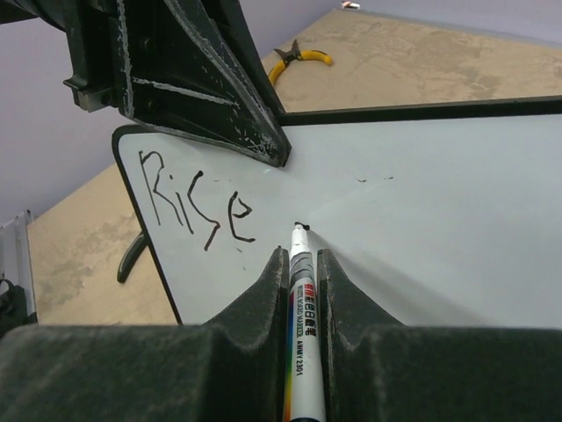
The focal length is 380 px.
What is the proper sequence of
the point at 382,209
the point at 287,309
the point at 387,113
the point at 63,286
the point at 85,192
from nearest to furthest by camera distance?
the point at 287,309 → the point at 387,113 → the point at 382,209 → the point at 63,286 → the point at 85,192

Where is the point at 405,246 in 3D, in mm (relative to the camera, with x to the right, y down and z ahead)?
(60, 17, 179)

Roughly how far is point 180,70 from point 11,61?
0.549m

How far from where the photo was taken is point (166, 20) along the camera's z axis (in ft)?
0.555

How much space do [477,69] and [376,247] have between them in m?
0.415

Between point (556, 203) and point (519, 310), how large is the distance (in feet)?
0.180

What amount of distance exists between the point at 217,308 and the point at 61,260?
0.382 meters

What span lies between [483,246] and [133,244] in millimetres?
441

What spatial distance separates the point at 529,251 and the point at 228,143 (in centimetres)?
14.4

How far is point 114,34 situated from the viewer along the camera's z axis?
0.562ft

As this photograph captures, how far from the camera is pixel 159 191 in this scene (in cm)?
25.4

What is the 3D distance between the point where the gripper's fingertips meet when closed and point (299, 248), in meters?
0.014

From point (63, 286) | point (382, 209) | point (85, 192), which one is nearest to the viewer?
point (382, 209)

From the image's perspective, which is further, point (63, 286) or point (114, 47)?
point (63, 286)

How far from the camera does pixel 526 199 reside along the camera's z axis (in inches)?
5.57

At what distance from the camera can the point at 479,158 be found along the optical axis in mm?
144

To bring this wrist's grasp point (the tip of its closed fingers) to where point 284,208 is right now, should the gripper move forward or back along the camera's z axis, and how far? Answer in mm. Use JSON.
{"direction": "forward", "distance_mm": 59}

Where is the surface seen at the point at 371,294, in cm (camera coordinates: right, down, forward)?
(4.9, 4.5, 20.3)

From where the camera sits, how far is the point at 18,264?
0.585 m

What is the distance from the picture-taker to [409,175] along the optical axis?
0.531 ft

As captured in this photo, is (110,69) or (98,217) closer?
(110,69)

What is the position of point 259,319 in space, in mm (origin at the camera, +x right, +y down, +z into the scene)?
(-5, 26, 93)

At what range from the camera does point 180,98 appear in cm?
19.1

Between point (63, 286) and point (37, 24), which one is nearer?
point (63, 286)

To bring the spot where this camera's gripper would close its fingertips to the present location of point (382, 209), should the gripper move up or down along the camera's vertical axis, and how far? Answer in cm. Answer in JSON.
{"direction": "up", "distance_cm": 2.9}

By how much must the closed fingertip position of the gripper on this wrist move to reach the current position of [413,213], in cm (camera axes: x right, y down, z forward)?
(5.1, -2.7, 2.1)

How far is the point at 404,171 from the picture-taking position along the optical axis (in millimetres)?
162
